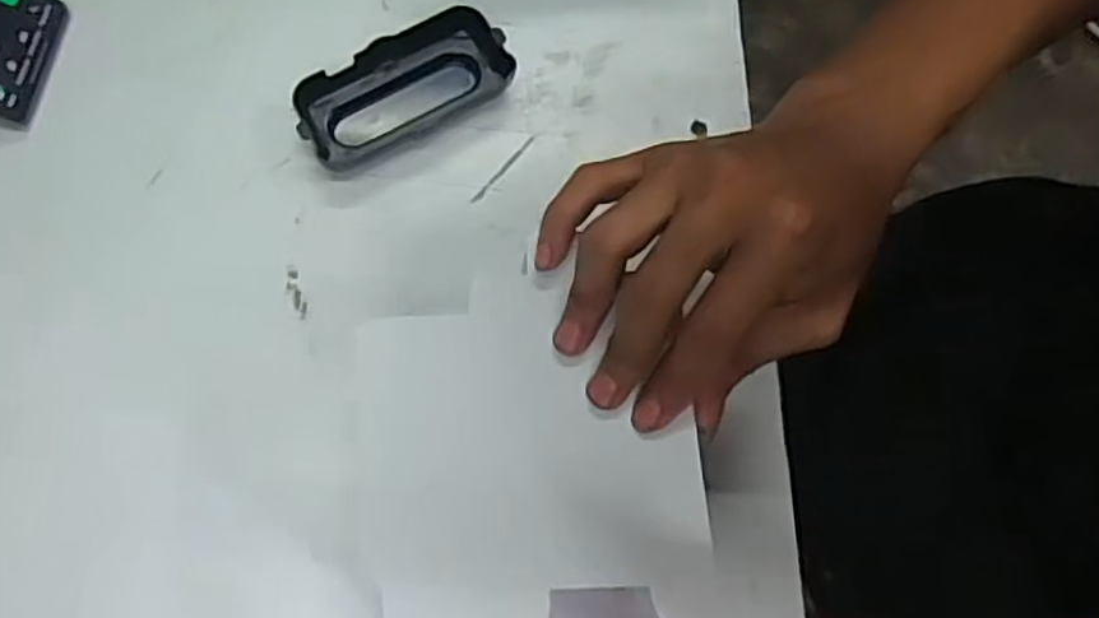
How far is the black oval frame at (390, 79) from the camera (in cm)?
41.5
